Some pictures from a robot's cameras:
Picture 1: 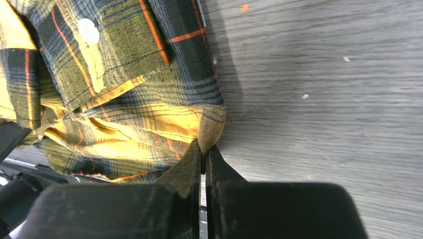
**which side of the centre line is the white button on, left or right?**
left

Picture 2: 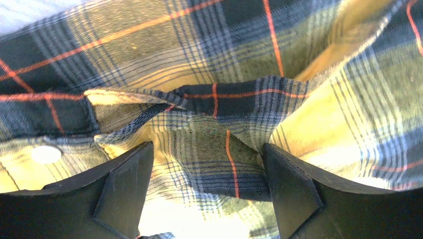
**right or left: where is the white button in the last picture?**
left

